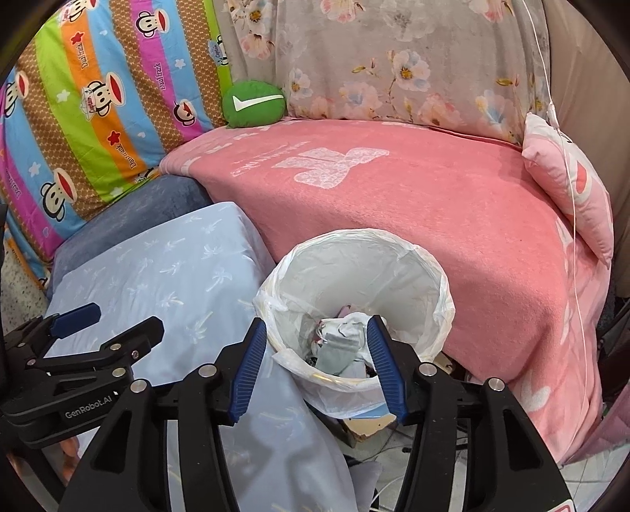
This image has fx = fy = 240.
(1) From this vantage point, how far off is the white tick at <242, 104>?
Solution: Around 1050 millimeters.
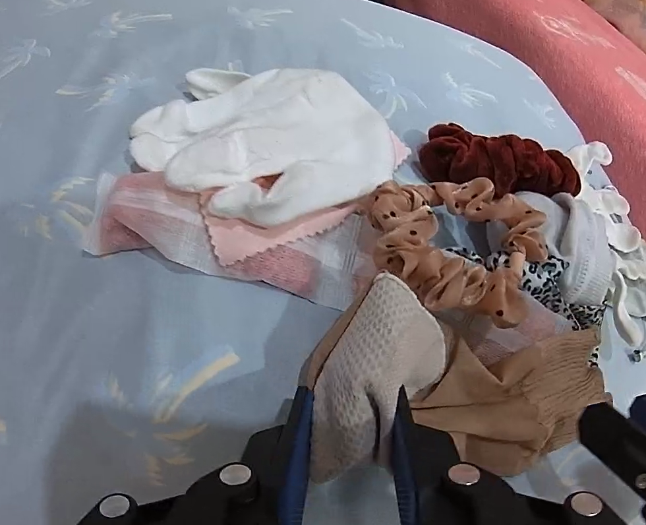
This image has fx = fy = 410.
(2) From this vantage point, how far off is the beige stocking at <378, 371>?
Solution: Around 105 millimeters.
